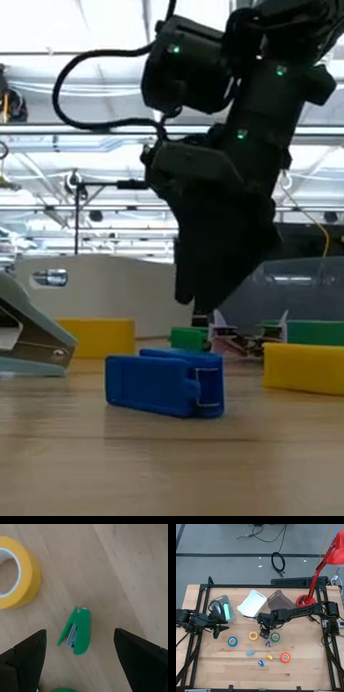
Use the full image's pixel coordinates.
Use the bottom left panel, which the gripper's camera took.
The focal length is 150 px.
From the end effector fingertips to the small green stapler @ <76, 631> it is 0.02 metres.
